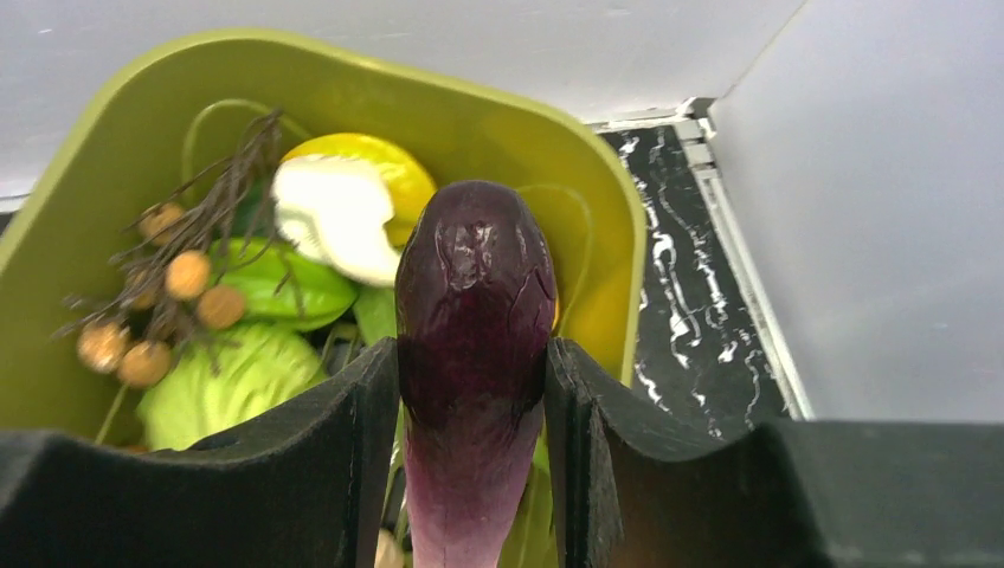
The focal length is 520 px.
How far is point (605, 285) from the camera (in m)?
0.29
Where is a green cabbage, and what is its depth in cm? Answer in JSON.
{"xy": [200, 402], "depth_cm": 25.8}
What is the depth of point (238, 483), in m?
0.05
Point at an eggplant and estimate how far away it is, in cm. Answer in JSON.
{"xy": [475, 286], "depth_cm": 11.8}
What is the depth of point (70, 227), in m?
0.23
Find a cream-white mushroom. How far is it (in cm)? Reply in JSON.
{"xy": [329, 188], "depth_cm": 29.4}
